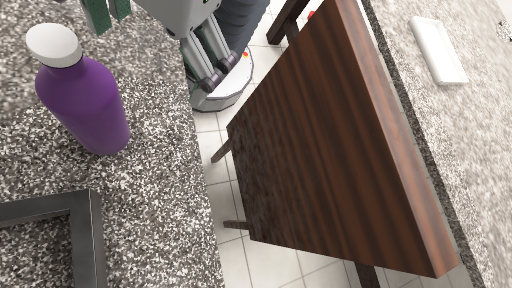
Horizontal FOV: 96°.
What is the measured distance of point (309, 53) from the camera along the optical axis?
482 millimetres

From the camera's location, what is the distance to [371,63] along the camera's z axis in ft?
1.296

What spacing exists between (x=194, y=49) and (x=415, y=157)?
36.4 centimetres

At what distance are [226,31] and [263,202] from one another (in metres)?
0.699

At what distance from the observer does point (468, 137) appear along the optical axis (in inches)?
42.05

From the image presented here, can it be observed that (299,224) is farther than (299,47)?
Yes

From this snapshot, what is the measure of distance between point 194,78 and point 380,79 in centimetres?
112.3

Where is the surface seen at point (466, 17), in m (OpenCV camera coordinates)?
(1.347, -0.809, 1.485)

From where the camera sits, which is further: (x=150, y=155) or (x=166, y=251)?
(x=150, y=155)

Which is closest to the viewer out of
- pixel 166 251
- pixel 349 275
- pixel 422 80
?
pixel 166 251

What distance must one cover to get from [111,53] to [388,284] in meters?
2.201

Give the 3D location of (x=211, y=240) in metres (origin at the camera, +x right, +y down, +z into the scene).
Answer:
(-0.099, 0.214, 0.515)

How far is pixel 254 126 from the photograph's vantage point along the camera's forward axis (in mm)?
759

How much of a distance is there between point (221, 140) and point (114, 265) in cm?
115.2

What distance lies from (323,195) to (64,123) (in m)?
0.468

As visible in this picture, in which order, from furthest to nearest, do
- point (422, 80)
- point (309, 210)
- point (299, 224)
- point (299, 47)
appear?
point (422, 80)
point (299, 224)
point (309, 210)
point (299, 47)

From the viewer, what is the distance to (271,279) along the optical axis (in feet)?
4.674

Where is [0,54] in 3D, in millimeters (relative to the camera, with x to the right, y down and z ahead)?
(-510, -179, 463)

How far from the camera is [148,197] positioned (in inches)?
19.36

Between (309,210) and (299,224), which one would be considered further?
(299,224)

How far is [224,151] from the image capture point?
1228 mm

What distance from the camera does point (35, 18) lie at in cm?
50.7

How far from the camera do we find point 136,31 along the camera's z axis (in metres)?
0.589
